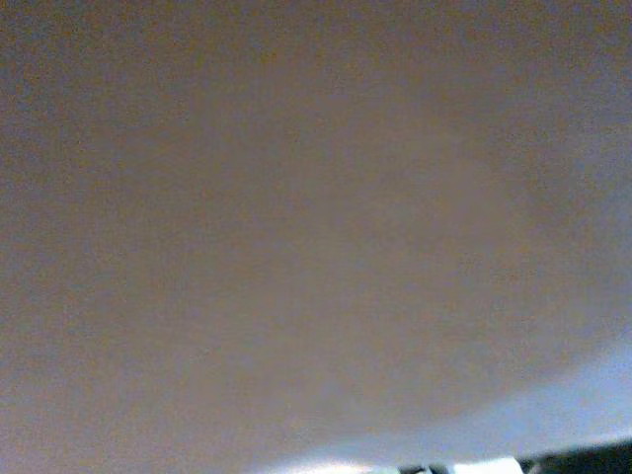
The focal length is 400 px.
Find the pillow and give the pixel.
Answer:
(295,247)

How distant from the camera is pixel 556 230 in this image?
11.8 cm

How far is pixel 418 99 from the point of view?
3.78 inches

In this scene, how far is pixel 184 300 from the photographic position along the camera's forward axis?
0.407 feet

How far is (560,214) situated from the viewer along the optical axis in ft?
0.38

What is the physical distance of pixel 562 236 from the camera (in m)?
0.12

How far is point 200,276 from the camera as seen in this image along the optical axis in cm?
11.9

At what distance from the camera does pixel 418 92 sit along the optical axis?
0.312 ft
